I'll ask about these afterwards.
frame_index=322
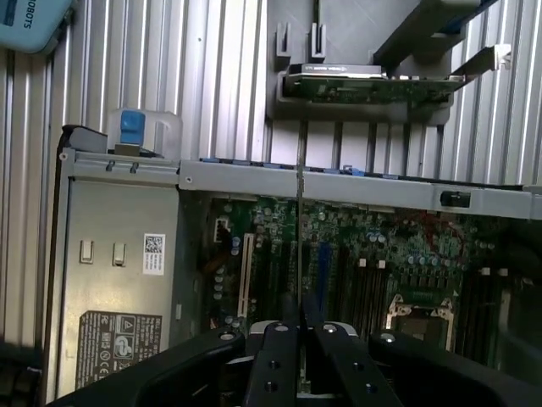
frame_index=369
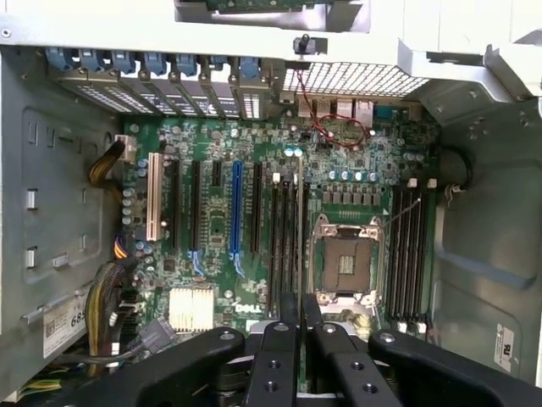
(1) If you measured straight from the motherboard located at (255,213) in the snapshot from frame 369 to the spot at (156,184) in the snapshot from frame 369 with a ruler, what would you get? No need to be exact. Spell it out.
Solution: ten centimetres
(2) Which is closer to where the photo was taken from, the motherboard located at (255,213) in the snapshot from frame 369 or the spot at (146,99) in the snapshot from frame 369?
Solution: the spot at (146,99) in the snapshot from frame 369
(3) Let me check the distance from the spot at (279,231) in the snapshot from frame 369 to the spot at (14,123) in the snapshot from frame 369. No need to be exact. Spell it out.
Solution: twenty-three centimetres
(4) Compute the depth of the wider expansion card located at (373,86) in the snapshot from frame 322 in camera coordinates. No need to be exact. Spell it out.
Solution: thirty-one centimetres
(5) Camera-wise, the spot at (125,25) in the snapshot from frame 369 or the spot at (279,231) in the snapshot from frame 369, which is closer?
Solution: the spot at (125,25) in the snapshot from frame 369
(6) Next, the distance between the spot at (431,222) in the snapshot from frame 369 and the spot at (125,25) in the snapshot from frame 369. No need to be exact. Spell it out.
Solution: thirty-two centimetres
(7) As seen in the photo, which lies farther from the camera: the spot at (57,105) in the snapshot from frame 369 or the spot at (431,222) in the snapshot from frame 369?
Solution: the spot at (431,222) in the snapshot from frame 369
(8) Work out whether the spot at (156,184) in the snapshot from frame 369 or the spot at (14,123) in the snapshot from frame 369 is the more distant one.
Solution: the spot at (156,184) in the snapshot from frame 369
